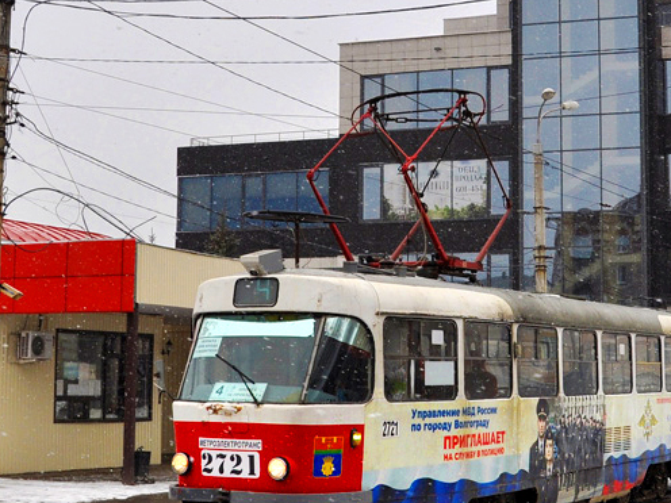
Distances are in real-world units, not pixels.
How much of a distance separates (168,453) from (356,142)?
29186 millimetres

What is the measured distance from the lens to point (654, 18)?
50142 millimetres

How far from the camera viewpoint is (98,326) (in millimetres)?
23939

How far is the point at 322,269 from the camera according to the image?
12968 mm

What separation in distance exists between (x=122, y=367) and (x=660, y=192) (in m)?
31.5

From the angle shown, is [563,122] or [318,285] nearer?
[318,285]

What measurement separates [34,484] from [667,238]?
35475mm

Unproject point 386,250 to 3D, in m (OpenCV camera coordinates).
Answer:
(2.24, -0.03, 54.46)

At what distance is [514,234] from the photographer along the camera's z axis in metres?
51.1

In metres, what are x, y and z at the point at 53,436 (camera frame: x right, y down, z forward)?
(-5.24, 3.43, 22.70)

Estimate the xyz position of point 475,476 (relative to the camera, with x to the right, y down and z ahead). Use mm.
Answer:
(1550, 2495, 13627)

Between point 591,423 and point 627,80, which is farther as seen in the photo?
point 627,80

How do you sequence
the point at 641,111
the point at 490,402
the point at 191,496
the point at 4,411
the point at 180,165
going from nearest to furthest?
1. the point at 191,496
2. the point at 490,402
3. the point at 4,411
4. the point at 641,111
5. the point at 180,165

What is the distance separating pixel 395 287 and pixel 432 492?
86.4 inches

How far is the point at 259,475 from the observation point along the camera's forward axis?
11.5 m

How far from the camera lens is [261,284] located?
486 inches

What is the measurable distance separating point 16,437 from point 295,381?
11.7 m

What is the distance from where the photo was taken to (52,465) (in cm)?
2268

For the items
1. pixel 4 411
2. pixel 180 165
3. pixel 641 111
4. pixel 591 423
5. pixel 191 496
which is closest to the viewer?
pixel 191 496

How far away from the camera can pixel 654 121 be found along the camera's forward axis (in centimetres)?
5003

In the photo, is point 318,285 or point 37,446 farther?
point 37,446

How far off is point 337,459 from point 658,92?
42.1 meters

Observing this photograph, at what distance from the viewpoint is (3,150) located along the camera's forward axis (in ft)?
61.2
